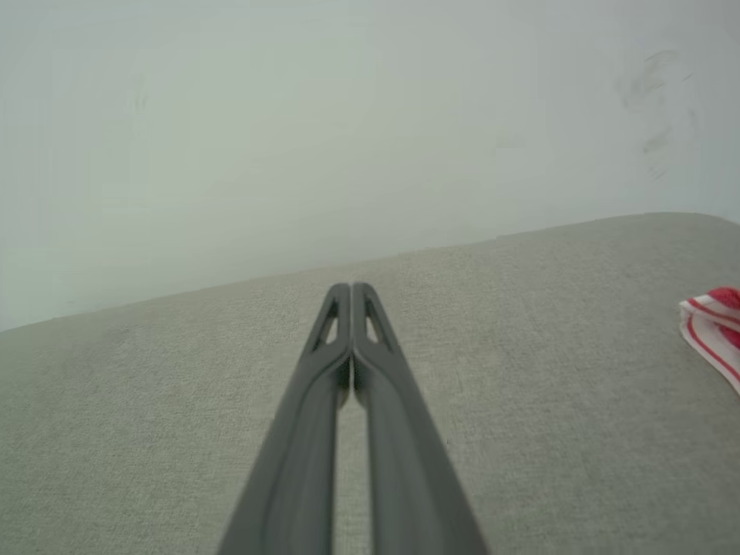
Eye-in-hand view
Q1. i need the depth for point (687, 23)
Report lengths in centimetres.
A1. about 48.2 centimetres

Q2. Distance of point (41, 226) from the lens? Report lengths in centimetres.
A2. about 69.1 centimetres

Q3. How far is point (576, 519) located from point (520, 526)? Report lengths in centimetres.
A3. about 2.6 centimetres

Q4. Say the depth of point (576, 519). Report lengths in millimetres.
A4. about 180 millimetres

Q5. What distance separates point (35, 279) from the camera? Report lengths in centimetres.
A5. about 76.0 centimetres

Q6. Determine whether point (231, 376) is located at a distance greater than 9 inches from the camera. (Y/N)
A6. Y

